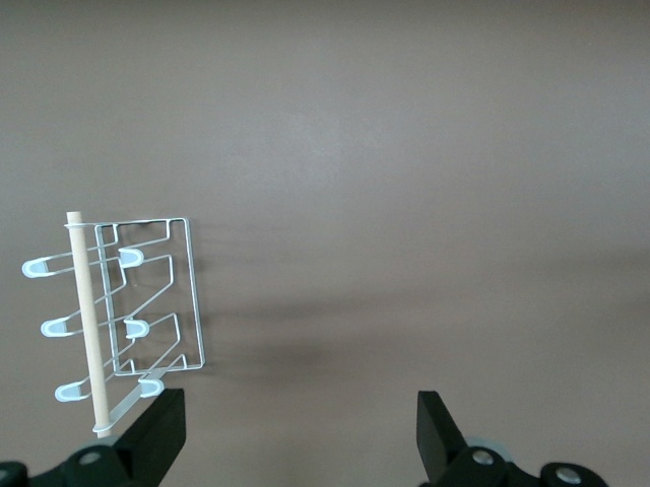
Query: How far does the rack located at (88, 325) lie from the point of view of this shot in cm? Number only.
Result: 41.3
Query: How far does the point at (456, 330) lie from the point of view of this shot in cm? Number only.
Result: 60.5
Query: How far does the point at (78, 461) lie from the point of view of this shot in cm? Number only.
Result: 10.3
Query: How far does the point at (482, 56) lie from the point of view of this shot in cm? Number only.
Result: 56.3
Query: How far does the point at (372, 199) lie from the point of view of this shot in cm? Number only.
Result: 57.9
Query: How far does the point at (466, 193) lie from the point of view of this shot in cm? Number only.
Result: 58.3
Query: what is distance of the point at (350, 275) to the camera
Use cm. Number only.
Result: 59.0
